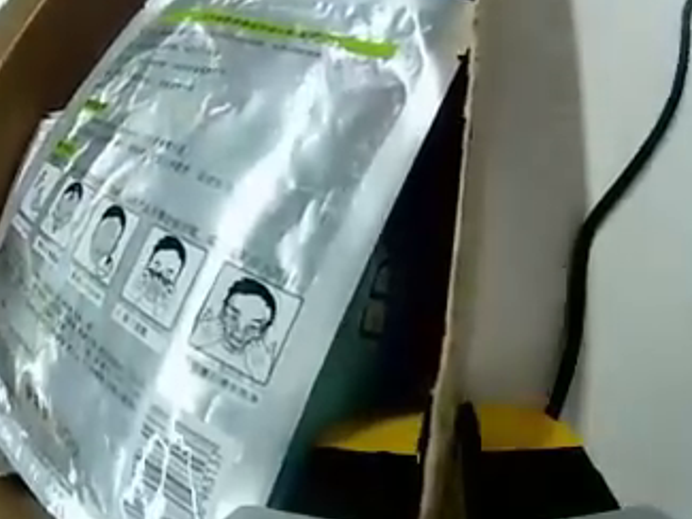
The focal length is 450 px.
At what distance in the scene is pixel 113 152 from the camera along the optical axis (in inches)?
4.14

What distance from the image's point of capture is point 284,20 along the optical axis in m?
0.108

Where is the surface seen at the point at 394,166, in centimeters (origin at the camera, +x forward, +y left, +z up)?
(8.7, -0.9, 1.8)

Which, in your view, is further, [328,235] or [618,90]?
[618,90]

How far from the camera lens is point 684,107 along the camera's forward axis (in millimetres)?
124

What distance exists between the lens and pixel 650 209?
0.393 feet

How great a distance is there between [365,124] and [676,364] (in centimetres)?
11.1

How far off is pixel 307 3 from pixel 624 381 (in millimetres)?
141

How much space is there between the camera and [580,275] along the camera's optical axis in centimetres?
12.2

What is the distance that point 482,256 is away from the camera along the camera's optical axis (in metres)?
0.134

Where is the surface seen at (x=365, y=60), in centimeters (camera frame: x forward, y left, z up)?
(9.6, -0.3, 4.5)

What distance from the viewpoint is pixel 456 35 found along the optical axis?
0.093 meters

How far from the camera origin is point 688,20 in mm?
131

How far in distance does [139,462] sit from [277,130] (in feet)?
0.255

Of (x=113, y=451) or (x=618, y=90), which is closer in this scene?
(x=113, y=451)

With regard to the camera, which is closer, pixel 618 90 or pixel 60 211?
pixel 60 211

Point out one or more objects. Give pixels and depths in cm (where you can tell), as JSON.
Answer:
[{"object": "silver pouch", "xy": [190, 262], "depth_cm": 8.8}, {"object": "box wall", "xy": [456, 201]}]

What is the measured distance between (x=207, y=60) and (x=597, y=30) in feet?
0.490
